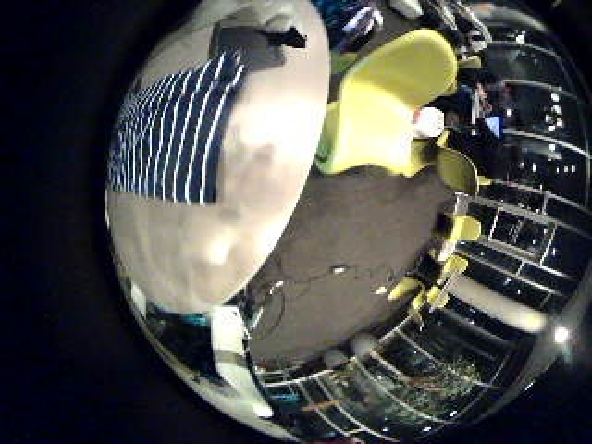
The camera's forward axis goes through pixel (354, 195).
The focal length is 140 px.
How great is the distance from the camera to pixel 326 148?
814 mm

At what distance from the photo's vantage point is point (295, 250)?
101.2cm

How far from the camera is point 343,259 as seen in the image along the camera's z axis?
130.4 centimetres

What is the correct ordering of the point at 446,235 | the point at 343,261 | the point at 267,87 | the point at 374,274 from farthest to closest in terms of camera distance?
the point at 446,235, the point at 374,274, the point at 343,261, the point at 267,87

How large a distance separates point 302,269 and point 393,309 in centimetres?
254.5

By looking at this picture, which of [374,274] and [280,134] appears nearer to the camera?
[280,134]

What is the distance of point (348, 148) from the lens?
58.1 centimetres

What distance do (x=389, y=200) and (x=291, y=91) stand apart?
1393 millimetres

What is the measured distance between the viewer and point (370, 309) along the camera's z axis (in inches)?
73.82

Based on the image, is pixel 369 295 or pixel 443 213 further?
pixel 443 213

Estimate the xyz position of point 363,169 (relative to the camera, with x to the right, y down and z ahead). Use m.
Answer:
(0.073, -0.230, 1.203)

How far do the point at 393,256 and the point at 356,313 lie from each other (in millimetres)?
1066

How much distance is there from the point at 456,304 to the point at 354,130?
5.771m

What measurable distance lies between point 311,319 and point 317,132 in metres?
1.949

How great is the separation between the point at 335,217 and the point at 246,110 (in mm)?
1048

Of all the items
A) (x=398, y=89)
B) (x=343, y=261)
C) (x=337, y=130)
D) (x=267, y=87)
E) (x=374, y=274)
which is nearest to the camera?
(x=267, y=87)

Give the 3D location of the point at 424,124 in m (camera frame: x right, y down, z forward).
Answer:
(0.641, -0.654, 1.117)

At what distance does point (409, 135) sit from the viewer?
0.778 metres

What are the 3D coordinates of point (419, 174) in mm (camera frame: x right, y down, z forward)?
(824, -268, 1690)

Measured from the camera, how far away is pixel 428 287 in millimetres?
2366

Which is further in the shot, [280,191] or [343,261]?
[343,261]

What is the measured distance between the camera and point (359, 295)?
1599 millimetres

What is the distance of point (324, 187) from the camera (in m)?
1.043
